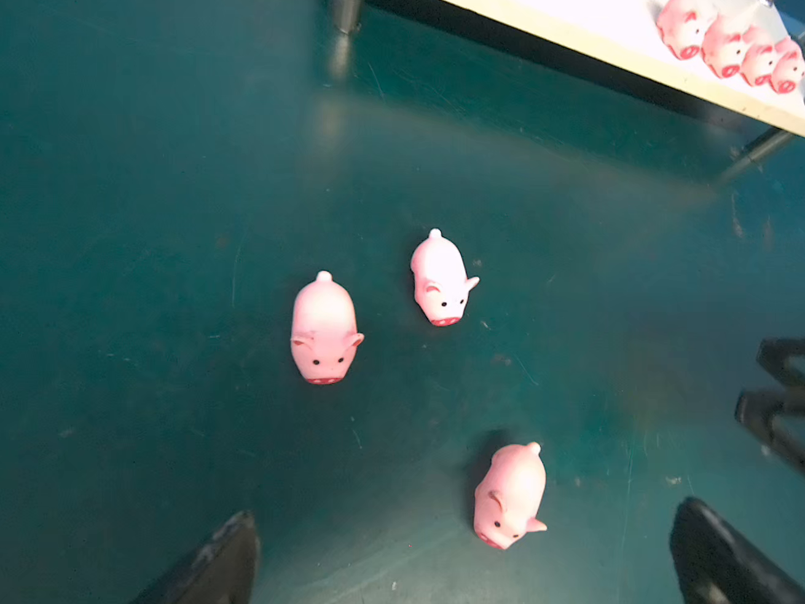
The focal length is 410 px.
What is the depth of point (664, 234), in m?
0.360
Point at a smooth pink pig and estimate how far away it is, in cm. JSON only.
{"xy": [681, 23], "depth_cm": 32.3}
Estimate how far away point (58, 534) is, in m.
0.156
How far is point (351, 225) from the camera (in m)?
0.246
